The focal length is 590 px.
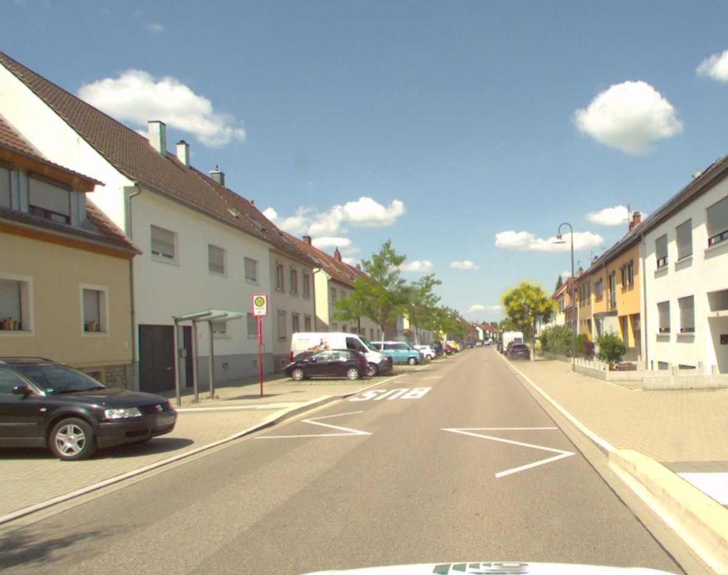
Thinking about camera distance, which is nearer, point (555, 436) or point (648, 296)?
point (555, 436)

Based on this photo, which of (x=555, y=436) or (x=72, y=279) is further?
(x=72, y=279)

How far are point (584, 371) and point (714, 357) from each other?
21.4ft

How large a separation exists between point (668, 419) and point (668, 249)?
15.6m

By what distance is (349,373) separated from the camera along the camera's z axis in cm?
2771

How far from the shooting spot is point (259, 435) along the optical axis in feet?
37.1

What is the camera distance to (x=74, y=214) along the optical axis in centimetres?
2032

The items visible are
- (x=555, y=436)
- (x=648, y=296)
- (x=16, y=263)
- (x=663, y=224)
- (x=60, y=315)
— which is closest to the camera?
(x=555, y=436)

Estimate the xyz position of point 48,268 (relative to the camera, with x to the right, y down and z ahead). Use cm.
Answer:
(-844, -40, 1834)

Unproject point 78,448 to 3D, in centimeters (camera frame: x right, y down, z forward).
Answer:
(-396, 234, 917)

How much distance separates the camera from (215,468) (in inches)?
318

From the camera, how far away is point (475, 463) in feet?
23.6

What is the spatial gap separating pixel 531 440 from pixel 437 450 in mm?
1633

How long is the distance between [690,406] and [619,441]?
4.87m

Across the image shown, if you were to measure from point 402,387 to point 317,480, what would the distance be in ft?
50.6

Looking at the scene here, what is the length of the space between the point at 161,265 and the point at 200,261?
3180 millimetres

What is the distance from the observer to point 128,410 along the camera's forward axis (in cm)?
931

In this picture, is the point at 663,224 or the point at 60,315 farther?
the point at 663,224

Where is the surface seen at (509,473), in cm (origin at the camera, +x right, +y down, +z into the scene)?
(177, 221, 672)

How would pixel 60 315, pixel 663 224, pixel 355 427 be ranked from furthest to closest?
pixel 663 224
pixel 60 315
pixel 355 427

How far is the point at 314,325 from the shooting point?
4306 cm

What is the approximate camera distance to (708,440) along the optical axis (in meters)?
7.20

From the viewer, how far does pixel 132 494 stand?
6.96 metres
